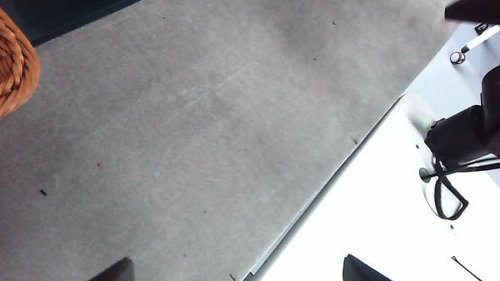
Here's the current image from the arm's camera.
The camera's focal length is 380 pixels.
To be level with the black stand at (x=457, y=142), the gripper must still advance 0.327 m.
The lateral correction needed for the black stand at (x=457, y=142) is to the right.
